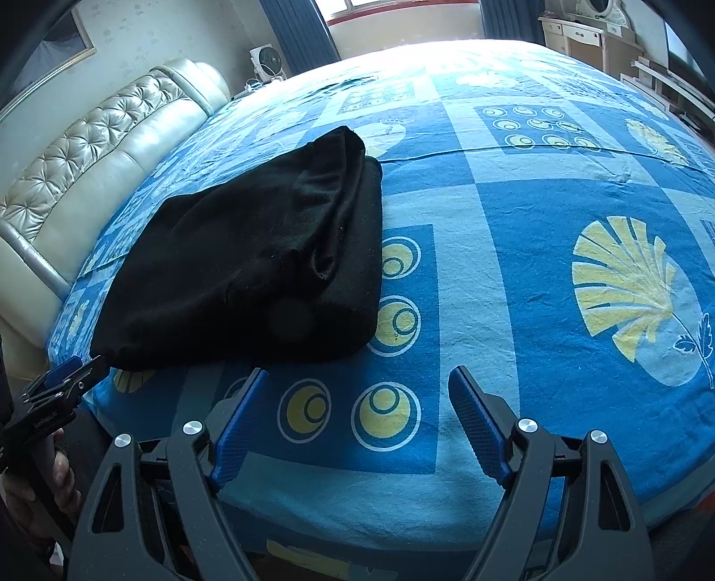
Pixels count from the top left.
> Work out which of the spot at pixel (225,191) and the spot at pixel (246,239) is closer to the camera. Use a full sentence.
Between the spot at pixel (225,191) and the spot at pixel (246,239), the one that comes first in depth is the spot at pixel (246,239).
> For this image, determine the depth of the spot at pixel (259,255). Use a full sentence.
In this image, the depth of the spot at pixel (259,255) is roughly 0.125 m.
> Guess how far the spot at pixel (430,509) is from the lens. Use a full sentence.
The spot at pixel (430,509) lies at roughly 0.092 m from the camera.
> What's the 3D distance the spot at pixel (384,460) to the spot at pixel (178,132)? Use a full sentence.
The distance separating the spot at pixel (384,460) and the spot at pixel (178,132) is roughly 1.617 m.
